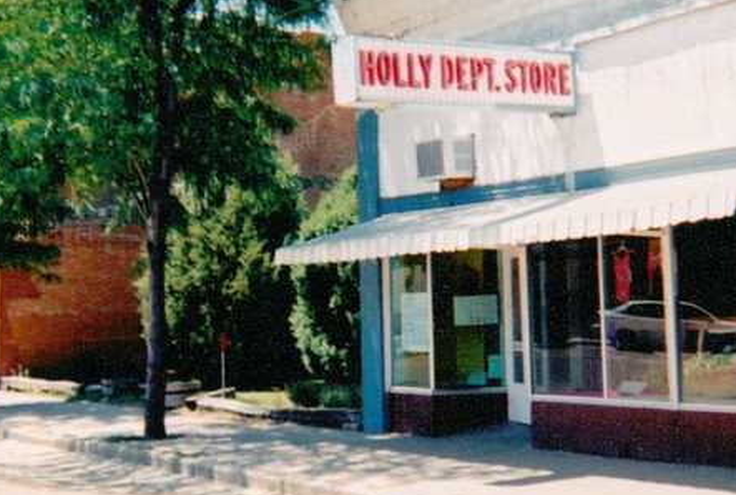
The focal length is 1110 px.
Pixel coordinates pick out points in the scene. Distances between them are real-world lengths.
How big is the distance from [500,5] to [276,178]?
6253 millimetres

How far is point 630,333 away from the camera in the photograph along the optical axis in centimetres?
1210

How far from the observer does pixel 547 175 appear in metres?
13.0

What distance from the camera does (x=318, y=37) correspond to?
1638 cm

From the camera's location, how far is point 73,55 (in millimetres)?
13829

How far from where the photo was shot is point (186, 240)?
77.2ft

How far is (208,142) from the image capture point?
51.3 feet

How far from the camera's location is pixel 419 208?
15.0 m

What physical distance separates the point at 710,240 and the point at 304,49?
6.79m

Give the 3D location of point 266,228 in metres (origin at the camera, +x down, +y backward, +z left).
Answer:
(-0.40, -23.42, 2.12)

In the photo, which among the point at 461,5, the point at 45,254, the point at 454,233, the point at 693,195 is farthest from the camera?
the point at 45,254

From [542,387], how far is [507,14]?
4616 millimetres

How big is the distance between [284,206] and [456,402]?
854 cm

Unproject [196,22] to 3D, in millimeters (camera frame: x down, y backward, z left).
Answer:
(-3057, -15131, 2319)

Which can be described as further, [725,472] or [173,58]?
[173,58]

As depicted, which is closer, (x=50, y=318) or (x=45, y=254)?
(x=45, y=254)

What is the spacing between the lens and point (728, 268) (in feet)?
36.4

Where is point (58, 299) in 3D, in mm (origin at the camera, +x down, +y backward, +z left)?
(1394, -30152, 8264)

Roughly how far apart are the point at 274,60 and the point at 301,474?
235 inches

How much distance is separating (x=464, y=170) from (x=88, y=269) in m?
18.6

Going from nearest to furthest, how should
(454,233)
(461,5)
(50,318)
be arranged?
(454,233), (461,5), (50,318)

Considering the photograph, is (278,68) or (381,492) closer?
(381,492)

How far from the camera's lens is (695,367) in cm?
1136
